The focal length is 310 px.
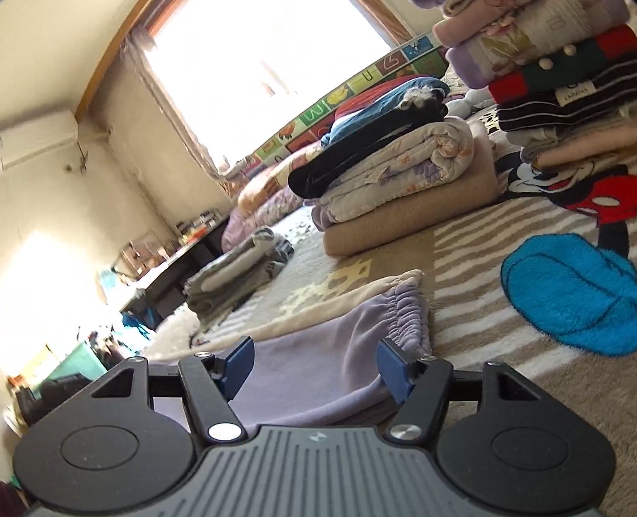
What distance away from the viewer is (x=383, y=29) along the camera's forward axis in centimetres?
134.4

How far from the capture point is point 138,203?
222.1 cm

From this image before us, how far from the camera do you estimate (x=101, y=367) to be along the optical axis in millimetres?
1171

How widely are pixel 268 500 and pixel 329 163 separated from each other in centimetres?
38.8

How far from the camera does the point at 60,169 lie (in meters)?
1.693

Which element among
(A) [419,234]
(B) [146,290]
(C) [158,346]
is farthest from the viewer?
(B) [146,290]

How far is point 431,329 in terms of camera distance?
0.642ft

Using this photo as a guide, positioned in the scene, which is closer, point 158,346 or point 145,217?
point 158,346

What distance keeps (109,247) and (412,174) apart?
223.1 centimetres

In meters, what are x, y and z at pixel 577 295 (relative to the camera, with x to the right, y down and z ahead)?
(0.143, 0.019, 0.125)

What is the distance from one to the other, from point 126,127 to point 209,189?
988mm

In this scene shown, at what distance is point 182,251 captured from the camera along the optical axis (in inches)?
68.89

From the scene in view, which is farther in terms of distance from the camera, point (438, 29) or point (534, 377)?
point (438, 29)

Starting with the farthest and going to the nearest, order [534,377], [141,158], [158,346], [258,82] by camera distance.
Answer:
[141,158]
[258,82]
[158,346]
[534,377]

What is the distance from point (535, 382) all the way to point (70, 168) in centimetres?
275.5

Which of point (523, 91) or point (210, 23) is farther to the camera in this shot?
point (210, 23)

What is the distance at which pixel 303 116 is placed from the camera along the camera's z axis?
1.614 meters

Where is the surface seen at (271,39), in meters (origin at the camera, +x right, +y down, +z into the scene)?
(-0.287, -1.365, 1.547)

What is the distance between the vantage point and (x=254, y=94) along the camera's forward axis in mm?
1721

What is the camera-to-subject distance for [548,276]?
15.4 centimetres

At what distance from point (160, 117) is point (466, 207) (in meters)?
2.263

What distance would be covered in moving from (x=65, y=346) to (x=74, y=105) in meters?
2.008

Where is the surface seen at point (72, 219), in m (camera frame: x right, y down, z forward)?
(-1.760, -0.303, 1.683)
